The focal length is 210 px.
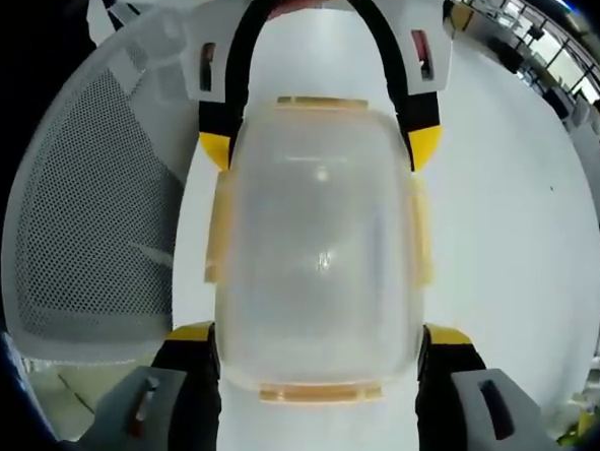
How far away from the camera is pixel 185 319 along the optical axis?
0.163 m

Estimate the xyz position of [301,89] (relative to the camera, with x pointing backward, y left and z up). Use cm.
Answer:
(-22.9, 0.1, 16.8)

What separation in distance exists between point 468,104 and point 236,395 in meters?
0.496

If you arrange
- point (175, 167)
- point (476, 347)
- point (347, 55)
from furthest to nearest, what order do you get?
point (347, 55), point (175, 167), point (476, 347)

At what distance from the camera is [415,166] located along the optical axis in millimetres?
117

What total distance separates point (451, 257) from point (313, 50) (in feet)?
1.150

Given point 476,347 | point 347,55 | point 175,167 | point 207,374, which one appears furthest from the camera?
point 347,55

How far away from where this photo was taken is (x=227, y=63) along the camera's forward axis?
73mm

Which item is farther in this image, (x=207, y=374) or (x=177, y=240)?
(x=177, y=240)

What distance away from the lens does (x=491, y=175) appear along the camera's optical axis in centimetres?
19.2

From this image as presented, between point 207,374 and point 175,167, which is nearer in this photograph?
point 207,374

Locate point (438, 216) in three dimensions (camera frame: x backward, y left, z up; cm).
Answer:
(-17.9, -13.4, 0.9)

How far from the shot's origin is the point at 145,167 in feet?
0.629

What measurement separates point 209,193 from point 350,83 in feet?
0.718

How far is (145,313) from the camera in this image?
155 mm

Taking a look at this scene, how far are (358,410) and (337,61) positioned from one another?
1.402 feet

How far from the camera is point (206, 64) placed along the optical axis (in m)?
0.075

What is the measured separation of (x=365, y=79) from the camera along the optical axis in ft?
0.770

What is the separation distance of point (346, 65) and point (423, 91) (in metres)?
0.240

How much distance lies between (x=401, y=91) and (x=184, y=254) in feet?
0.678

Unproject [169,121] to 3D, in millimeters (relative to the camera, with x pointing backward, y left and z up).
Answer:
(-213, 169, 133)

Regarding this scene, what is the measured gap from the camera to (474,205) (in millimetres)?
181

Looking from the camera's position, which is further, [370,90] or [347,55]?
[347,55]
